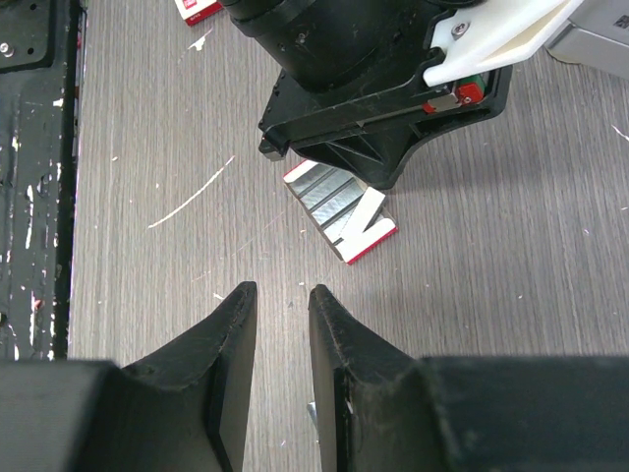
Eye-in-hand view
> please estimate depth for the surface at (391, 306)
~26.6 centimetres.
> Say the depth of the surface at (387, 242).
~27.3 centimetres.
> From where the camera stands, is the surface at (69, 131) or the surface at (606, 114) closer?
The surface at (606, 114).
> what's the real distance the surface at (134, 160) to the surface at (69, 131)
~6.6 centimetres.
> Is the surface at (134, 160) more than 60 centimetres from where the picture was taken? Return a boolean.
False
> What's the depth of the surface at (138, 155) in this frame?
~31.0 centimetres.
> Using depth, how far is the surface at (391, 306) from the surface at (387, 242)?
~4.0 centimetres.
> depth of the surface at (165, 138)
~30.9 centimetres.
